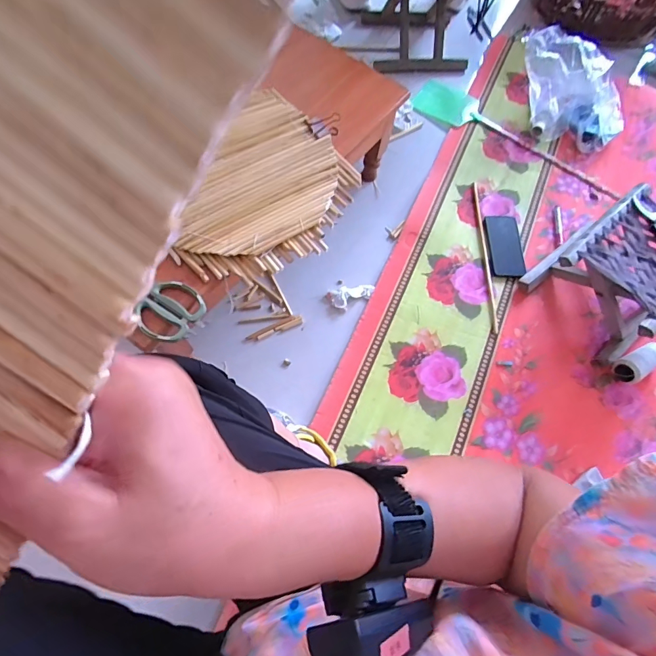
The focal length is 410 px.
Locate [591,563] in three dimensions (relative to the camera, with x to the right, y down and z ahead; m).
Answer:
(0.128, 0.114, 0.192)

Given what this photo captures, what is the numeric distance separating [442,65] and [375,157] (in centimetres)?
46.5

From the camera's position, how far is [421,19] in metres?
1.203

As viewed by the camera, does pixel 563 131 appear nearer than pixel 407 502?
No

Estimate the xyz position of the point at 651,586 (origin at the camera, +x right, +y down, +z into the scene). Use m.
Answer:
(0.136, 0.109, 0.165)

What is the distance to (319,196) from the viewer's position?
0.679 metres

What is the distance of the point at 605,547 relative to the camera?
194mm

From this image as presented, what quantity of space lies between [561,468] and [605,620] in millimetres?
675

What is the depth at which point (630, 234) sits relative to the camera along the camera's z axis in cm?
77.3

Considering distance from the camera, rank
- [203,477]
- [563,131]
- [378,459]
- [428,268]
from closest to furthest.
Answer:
1. [203,477]
2. [378,459]
3. [428,268]
4. [563,131]

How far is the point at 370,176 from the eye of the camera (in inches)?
39.22

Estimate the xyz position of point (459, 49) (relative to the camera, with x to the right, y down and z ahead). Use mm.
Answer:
(378, -799, 1183)

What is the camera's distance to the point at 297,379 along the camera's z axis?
0.810 metres

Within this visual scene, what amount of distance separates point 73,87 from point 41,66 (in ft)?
0.213

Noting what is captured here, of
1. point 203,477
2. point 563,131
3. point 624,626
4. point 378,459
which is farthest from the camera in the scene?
point 563,131

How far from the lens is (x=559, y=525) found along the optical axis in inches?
8.56

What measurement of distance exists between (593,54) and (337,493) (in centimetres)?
116.6

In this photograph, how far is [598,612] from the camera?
18.0 centimetres

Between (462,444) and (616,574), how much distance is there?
24.11 inches

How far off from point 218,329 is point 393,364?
0.359 meters

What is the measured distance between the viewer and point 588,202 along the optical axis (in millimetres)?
986

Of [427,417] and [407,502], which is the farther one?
[427,417]

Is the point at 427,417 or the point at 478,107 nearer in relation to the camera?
the point at 427,417
